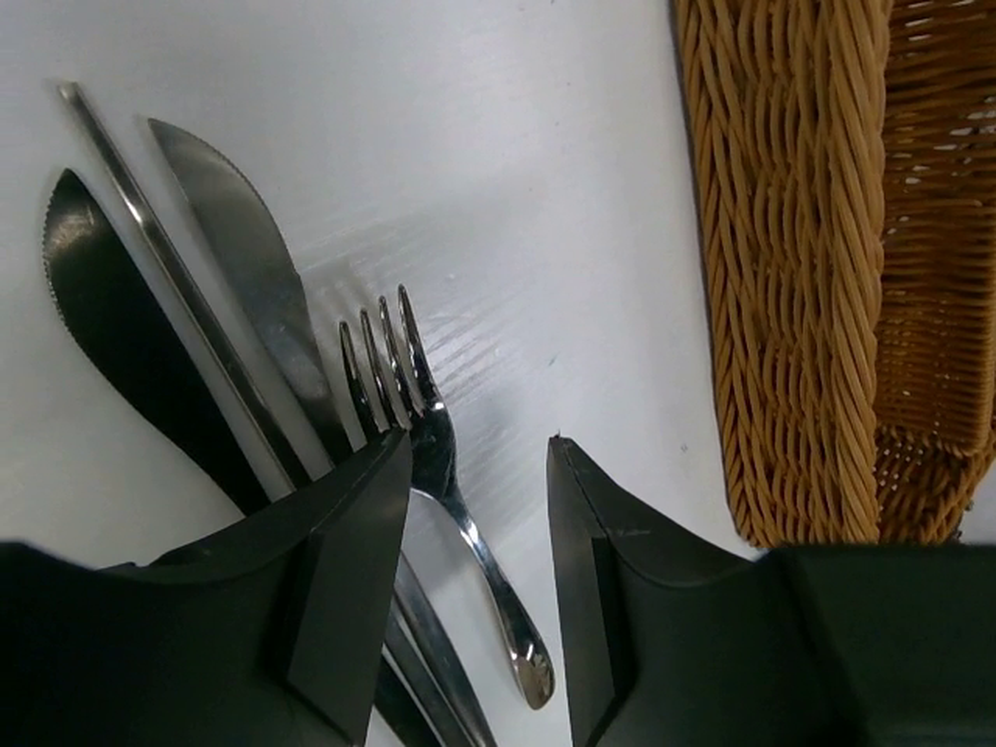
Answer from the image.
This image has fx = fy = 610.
- Estimate how far the thin silver rod near (x=156, y=249) sits to the left or right of the gripper tips. Report lengths in centimetres.
- 5.8cm to the left
- Tell me how much farther the gripper must advance to line up with the thin silver rod near (x=156, y=249). Report lengths in centimetres.
- 0.8cm
- what's the side-to-side gap from the fingers to the silver fork near (x=408, y=408)
Report lengths in centimetres.
- 1.7cm to the left
- What advance is still needed to bring the fingertips level with the silver fork near (x=408, y=408), in centimetres?
- 1.1cm
